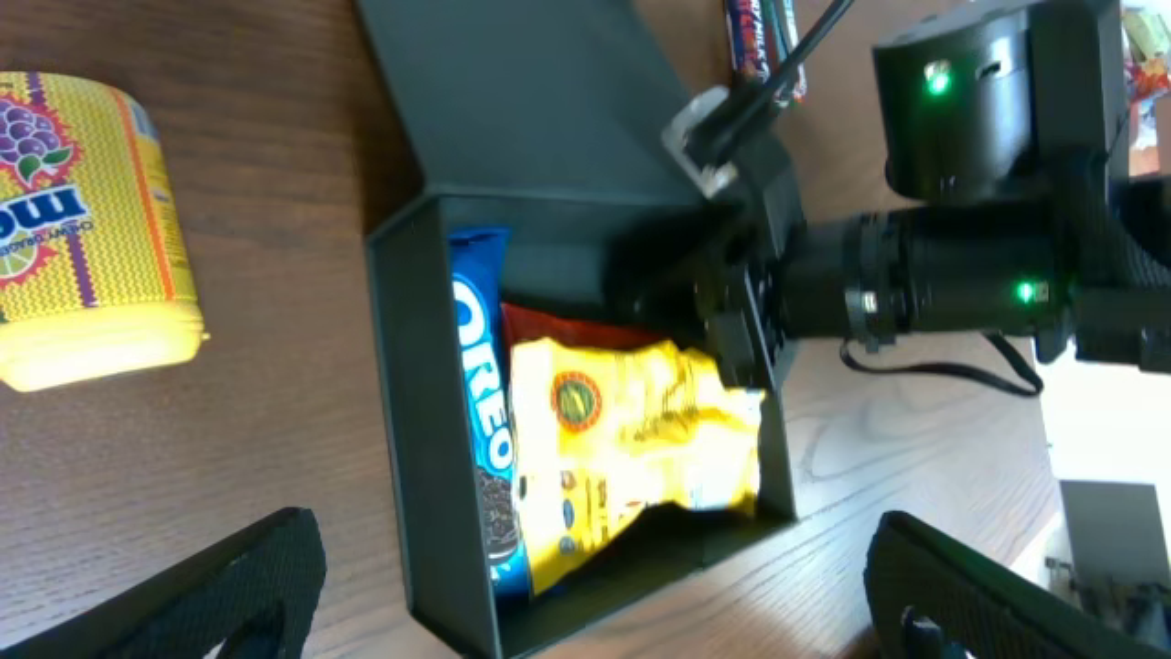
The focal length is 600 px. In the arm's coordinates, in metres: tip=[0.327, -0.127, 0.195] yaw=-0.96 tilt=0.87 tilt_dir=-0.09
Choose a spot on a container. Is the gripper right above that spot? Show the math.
Container: at (99, 310)
Where the gripper would land: (296, 467)
Gap right in the image ≈ -0.072 m
Gap up in the image ≈ 0.051 m
Image right, in the arm's axes = (cos(yaw), sin(yaw)) = (cos(-0.96), sin(-0.96)) = (0.574, -0.819)
Image up, in the arm's axes = (-sin(yaw), cos(yaw)) = (0.819, 0.574)
Move = gap right × image right + gap up × image up = -0.072 × (0.574, -0.819) + 0.051 × (0.819, 0.574) = (0.000, 0.088) m
Goal = tip + move = (0.327, -0.127) + (0.000, 0.088) = (0.327, -0.039) m
Length of the move = √(0.000² + 0.088²) = 0.088 m
Lined up (within 0.02 m)? 0.088 ≥ 0.02, so no
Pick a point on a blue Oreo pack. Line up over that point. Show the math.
Blue Oreo pack: at (478, 246)
Where the gripper would land: (296, 467)
Gap right in the image ≈ 0.060 m
Gap up in the image ≈ 0.102 m
Image right, in the arm's axes = (cos(yaw), sin(yaw)) = (cos(-0.96), sin(-0.96)) = (0.574, -0.819)
Image up, in the arm's axes = (-sin(yaw), cos(yaw)) = (0.819, 0.574)
Move = gap right × image right + gap up × image up = 0.060 × (0.574, -0.819) + 0.102 × (0.819, 0.574) = (0.118, 0.009) m
Goal = tip + move = (0.327, -0.127) + (0.118, 0.009) = (0.445, -0.118) m
Length of the move = √(0.118² + 0.009²) = 0.118 m
Lined up to begin with (within 0.02 m)? 0.118 ≥ 0.02, so no
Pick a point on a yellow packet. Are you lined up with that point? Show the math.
Yellow packet: at (632, 427)
Where the gripper would land: (296, 467)
Gap right in the image ≈ 0.138 m
Gap up in the image ≈ 0.019 m
Image right, in the arm's axes = (cos(yaw), sin(yaw)) = (cos(-0.96), sin(-0.96)) = (0.574, -0.819)
Image up, in the arm's axes = (-sin(yaw), cos(yaw)) = (0.819, 0.574)
Move = gap right × image right + gap up × image up = 0.138 × (0.574, -0.819) + 0.019 × (0.819, 0.574) = (0.095, -0.102) m
Goal = tip + move = (0.327, -0.127) + (0.095, -0.102) = (0.422, -0.229) m
Length of the move = √(0.095² + (-0.102)²) = 0.139 m
Lined up (within 0.02 m)? 0.139 ≥ 0.02, so no
